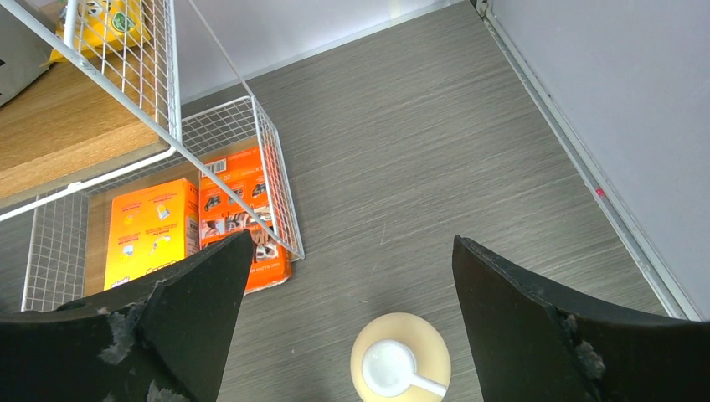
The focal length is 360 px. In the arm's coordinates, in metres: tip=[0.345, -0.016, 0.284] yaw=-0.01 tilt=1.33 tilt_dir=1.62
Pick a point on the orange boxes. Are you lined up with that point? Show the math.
Orange boxes: pixel (155, 234)
Where the gripper would land if it went straight down: (408, 323)
Error right in the picture ~ -0.285 m
Error up in the picture ~ 0.097 m
Picture right, in the arm's axes = (cos(yaw), sin(yaw)) = (cos(-0.01), sin(-0.01)) = (1.000, -0.010)
Picture up, in the arm's axes = (-sin(yaw), cos(yaw)) = (0.010, 1.000)
Move = error right * picture right + error up * picture up = -0.285 * (1.000, -0.010) + 0.097 * (0.010, 1.000) = (-0.284, 0.100) m
Target = tip + move = (0.345, -0.016) + (-0.284, 0.100) = (0.061, 0.084) m
Length of the move = sqrt((-0.284)**2 + 0.100**2) = 0.301 m
Lined up (within 0.02 m)? 0.301 >= 0.02, so no
